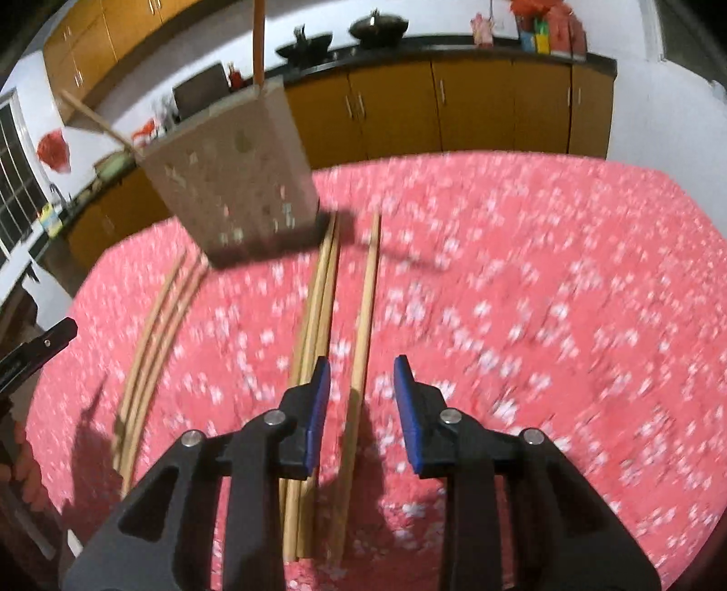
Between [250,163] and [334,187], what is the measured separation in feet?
0.473

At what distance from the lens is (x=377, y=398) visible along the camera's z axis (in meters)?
0.144

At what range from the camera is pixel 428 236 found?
0.728 feet

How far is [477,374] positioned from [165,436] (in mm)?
214

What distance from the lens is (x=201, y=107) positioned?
131.1cm

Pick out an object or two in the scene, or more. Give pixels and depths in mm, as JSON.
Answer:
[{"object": "metal holder", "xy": [231, 181], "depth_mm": 187}]

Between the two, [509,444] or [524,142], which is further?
[524,142]

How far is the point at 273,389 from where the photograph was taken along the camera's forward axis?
0.527 ft

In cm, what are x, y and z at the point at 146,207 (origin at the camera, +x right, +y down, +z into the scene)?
(-138.9, -57.2, 132.8)

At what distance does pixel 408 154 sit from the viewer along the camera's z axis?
1.245m

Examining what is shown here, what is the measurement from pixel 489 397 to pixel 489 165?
0.919ft

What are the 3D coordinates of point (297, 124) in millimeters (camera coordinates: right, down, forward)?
(-303, -807, 1106)

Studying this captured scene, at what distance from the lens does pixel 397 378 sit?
111 mm

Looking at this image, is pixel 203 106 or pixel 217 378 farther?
pixel 203 106

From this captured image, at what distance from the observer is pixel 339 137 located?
1.174 m

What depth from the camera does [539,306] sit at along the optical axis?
0.512 ft

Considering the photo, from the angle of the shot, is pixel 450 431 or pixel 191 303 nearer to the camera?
pixel 450 431

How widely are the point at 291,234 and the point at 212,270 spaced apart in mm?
100
